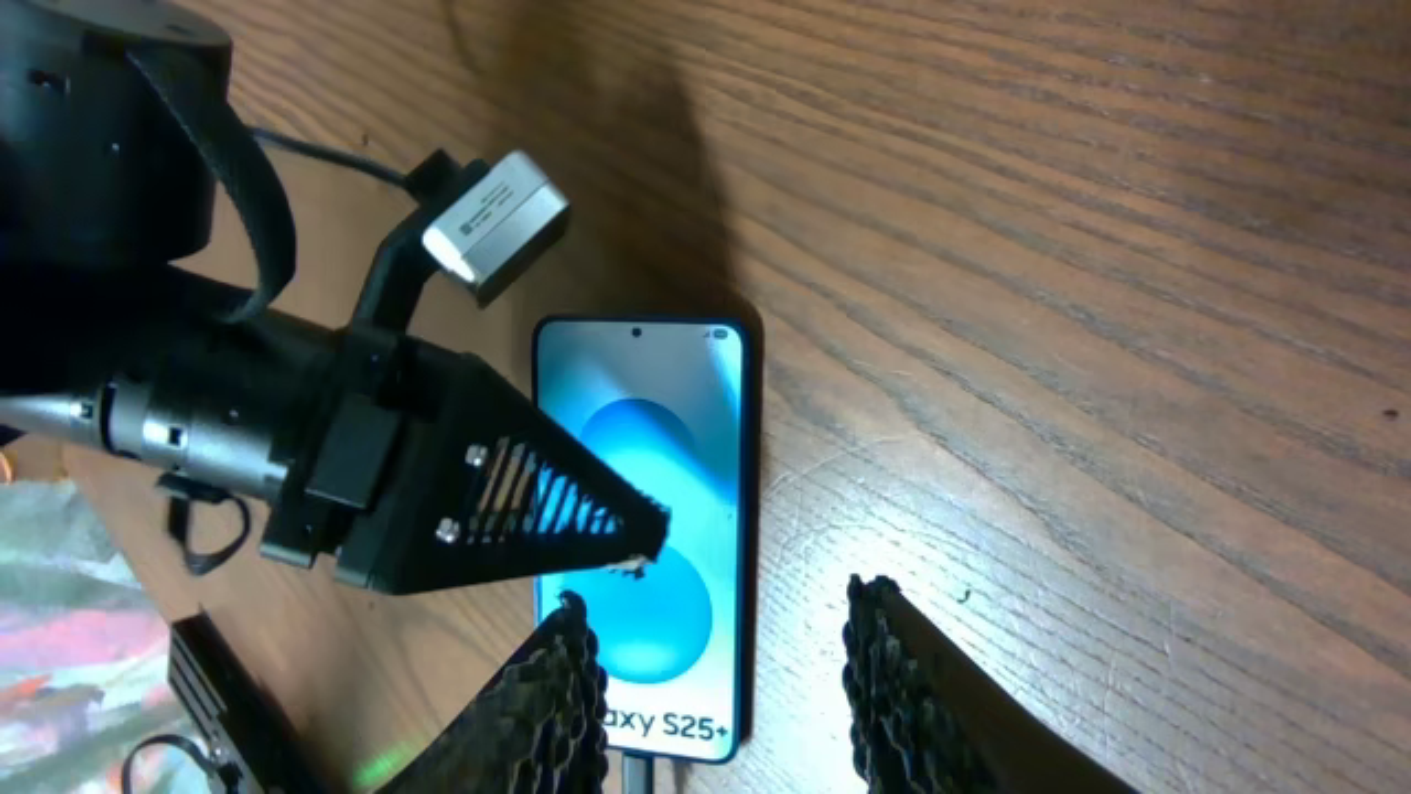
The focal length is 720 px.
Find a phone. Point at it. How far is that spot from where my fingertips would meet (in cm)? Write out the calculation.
Where the fingertips would meet: at (697, 656), depth ≈ 9.5 cm
Phone: at (644, 387), depth ≈ 25.1 cm
Forward = object depth − fingertip depth = 25.1 − 9.5 = 15.6 cm
Right of the fingertips ≈ -1.9 cm
Down from the fingertips ≈ -3.7 cm
Straight-line distance = √(forward² + right² + down²) = √(15.6² + (-1.9)² + (-3.7)²) = 16.1 cm
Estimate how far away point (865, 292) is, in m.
0.212
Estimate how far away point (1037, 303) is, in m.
0.185
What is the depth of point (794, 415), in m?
0.230
